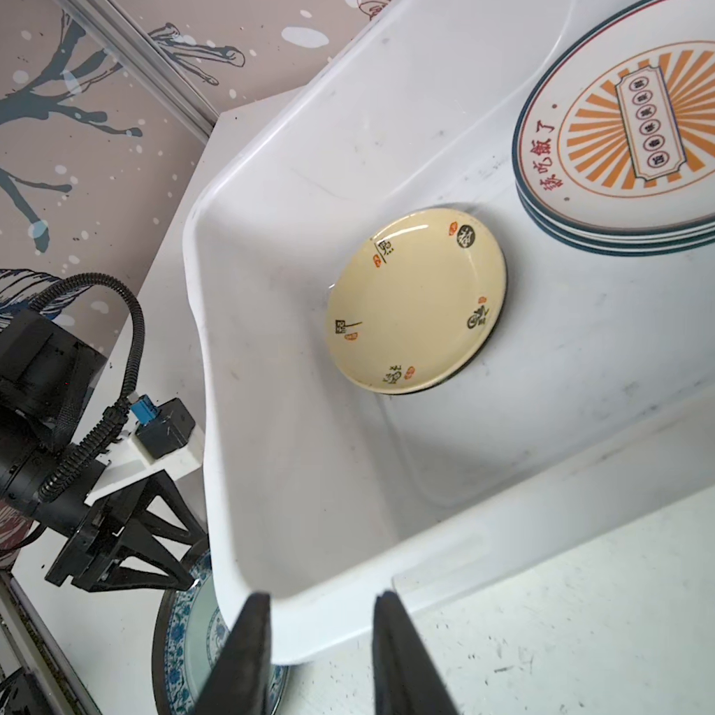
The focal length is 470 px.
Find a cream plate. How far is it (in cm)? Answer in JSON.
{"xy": [414, 300], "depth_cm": 38.4}
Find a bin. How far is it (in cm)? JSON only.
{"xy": [306, 224], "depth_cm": 40.6}
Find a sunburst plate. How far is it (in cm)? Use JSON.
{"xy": [697, 106], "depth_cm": 29.1}
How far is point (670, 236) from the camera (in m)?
0.27
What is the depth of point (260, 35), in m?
0.63
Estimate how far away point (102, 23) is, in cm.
67.5
